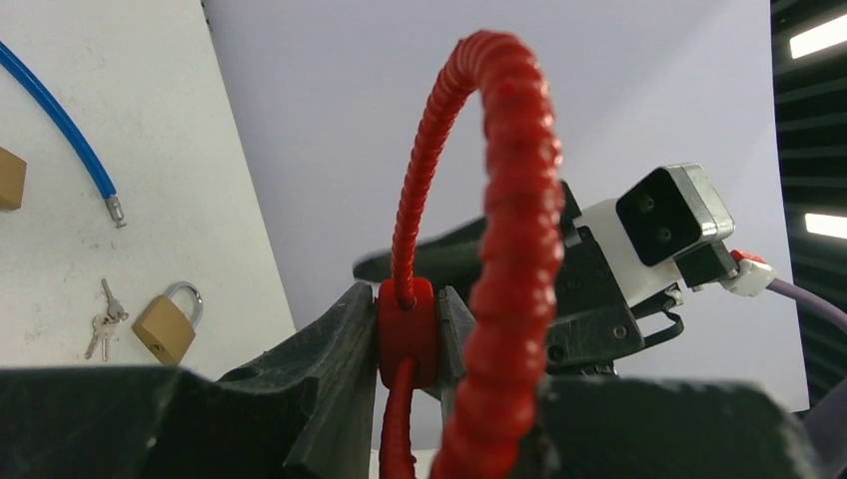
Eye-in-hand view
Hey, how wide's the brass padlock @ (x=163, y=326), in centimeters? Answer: 6.6 cm.
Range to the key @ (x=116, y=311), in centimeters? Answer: 42.9 cm.
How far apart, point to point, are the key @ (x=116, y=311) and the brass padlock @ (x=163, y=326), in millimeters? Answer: 50 mm.
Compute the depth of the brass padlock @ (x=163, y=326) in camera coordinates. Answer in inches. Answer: 18.4 in.
